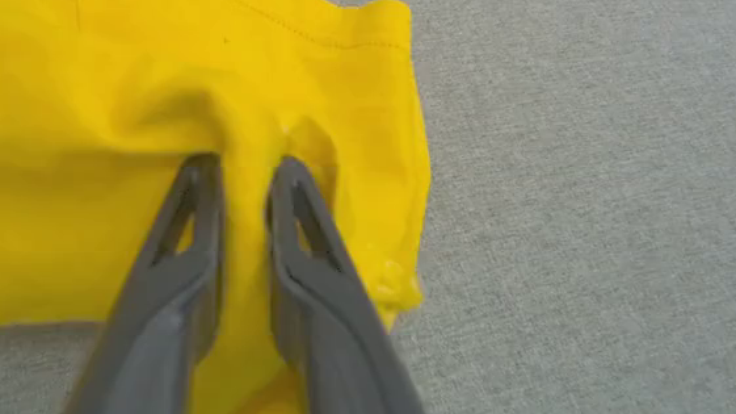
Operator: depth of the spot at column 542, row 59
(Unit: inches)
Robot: Roughly 9.8 in
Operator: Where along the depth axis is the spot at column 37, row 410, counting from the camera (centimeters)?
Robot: Roughly 15.5 cm
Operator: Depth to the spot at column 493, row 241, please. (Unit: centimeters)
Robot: Roughly 21.1 cm
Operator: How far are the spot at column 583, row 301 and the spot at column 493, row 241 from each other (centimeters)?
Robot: Roughly 2.9 cm
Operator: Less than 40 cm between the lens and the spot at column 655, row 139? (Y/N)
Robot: Y
